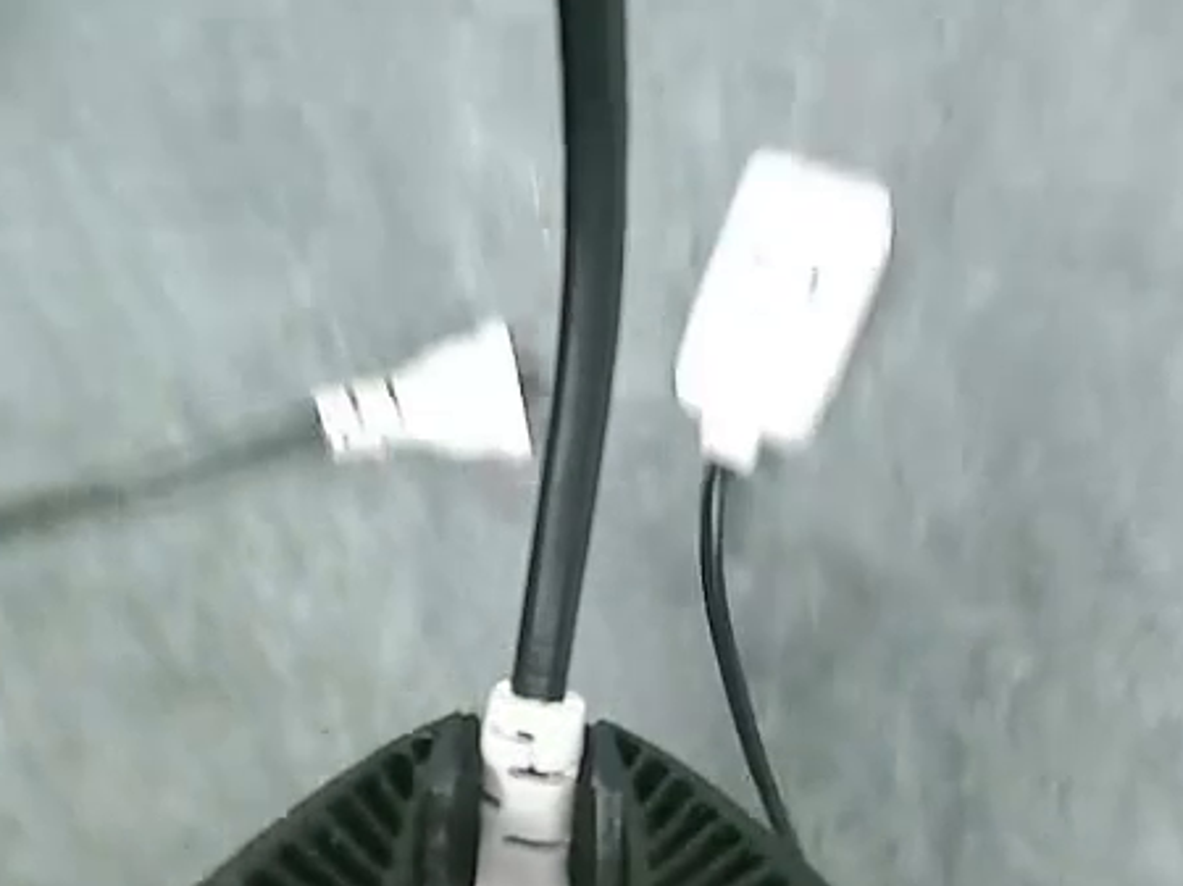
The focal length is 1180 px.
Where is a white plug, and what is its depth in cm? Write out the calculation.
Position in the image: (795, 274)
Edges: (719, 464), (834, 171)
Apparent span = √((834 − 719)² + (464 − 171)²) = 315 px
True span ≈ 6.7 cm
Depth = focal length × true span ÷ apparent span = 1180 × 6.7 ÷ 315 = 25.1 cm
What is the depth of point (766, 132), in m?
0.25
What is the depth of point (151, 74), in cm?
21.8
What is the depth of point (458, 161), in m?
0.23
